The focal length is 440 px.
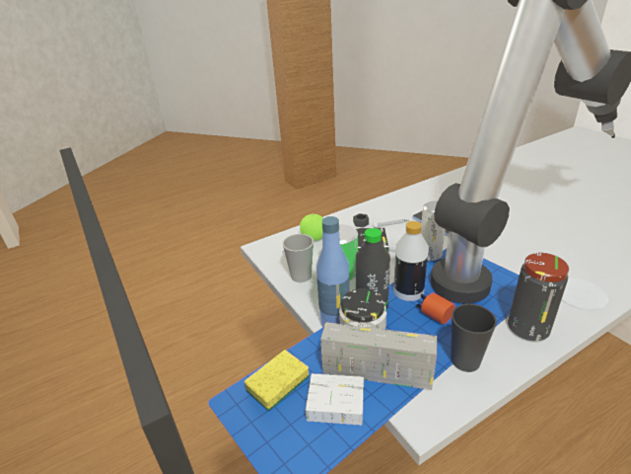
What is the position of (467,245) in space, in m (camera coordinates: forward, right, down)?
(0.839, 0.293, 0.016)

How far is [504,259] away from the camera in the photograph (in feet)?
3.31

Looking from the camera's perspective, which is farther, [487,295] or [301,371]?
[487,295]

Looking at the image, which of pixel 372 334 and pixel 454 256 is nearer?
pixel 372 334

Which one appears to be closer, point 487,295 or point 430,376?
point 430,376

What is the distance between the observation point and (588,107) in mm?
930

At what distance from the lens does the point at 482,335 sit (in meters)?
0.68

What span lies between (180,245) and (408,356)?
2166mm

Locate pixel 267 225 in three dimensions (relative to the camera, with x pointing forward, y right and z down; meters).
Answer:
(2.763, -0.303, -0.072)

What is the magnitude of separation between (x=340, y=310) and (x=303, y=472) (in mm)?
262

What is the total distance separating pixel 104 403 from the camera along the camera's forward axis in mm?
1702

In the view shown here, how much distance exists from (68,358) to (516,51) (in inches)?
79.83

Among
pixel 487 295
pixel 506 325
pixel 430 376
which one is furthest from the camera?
pixel 487 295

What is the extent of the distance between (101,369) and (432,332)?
156.8 centimetres

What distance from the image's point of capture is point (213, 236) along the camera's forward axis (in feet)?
8.83

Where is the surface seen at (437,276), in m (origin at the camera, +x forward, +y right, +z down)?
(0.909, 0.254, 0.083)

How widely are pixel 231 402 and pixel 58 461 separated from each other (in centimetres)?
119.9

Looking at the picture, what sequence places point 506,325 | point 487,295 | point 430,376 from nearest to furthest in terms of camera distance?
1. point 430,376
2. point 506,325
3. point 487,295

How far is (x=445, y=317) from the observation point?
830 mm

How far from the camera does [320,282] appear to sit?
0.79 meters

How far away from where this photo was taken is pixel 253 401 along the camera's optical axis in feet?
2.36

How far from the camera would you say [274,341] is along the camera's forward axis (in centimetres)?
192.7

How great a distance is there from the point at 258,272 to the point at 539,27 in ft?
2.40
